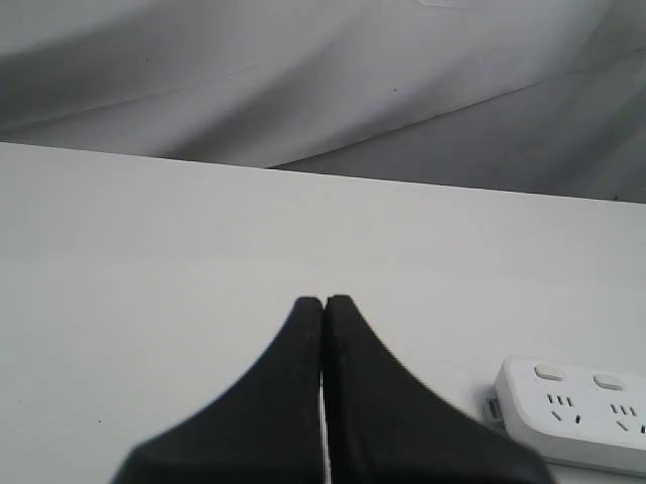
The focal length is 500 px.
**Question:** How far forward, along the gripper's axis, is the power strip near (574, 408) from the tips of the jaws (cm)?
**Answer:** 16.1 cm

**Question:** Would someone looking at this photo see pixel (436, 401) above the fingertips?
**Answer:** no

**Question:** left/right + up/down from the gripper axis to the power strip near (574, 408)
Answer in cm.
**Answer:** right by 16.3 cm, down by 15.7 cm

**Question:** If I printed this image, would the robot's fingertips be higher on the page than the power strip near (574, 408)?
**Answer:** yes

